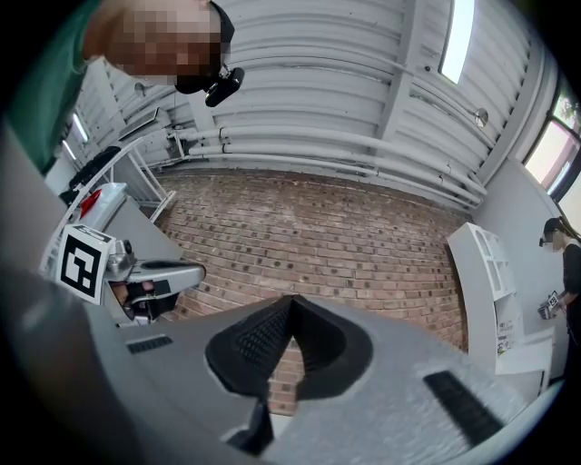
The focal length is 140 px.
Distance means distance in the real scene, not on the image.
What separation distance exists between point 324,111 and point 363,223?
3.807 ft

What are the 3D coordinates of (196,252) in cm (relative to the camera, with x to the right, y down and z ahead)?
(-66.4, 17.7, 81.2)

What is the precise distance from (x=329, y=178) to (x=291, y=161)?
419mm

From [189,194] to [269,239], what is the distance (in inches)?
39.16

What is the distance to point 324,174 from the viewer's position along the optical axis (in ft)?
4.403

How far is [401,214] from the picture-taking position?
1.060 m

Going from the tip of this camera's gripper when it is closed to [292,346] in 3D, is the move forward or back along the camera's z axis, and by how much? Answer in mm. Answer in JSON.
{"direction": "forward", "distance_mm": 442}

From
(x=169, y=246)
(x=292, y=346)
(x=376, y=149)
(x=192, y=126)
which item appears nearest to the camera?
(x=292, y=346)

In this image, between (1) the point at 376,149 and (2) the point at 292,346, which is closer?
(2) the point at 292,346

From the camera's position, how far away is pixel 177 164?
1.499 m

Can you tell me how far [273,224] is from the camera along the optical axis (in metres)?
0.965

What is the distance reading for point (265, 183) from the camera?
124.3 cm

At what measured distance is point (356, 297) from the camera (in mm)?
689

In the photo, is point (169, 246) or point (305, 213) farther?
point (305, 213)

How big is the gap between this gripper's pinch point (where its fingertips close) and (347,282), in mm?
760

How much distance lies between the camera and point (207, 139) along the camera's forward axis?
47.69 inches

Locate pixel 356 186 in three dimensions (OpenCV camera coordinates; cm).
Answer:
(62.2, -40.2, 125.3)

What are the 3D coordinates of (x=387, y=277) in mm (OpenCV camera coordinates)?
(602, 324, 748)

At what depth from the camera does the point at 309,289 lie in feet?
2.360

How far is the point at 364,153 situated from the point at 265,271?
5.093 feet

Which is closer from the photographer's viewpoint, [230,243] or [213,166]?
[230,243]

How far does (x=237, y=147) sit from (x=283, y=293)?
131.5 cm

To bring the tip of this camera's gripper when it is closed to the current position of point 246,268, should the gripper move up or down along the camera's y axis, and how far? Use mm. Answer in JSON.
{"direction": "down", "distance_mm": 195}

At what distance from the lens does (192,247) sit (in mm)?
835

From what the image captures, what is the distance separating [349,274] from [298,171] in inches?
43.23

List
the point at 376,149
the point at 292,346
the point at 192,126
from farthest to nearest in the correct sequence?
1. the point at 192,126
2. the point at 376,149
3. the point at 292,346

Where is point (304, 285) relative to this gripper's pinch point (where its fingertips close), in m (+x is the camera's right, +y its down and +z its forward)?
(0.070, 0.277, 0.625)
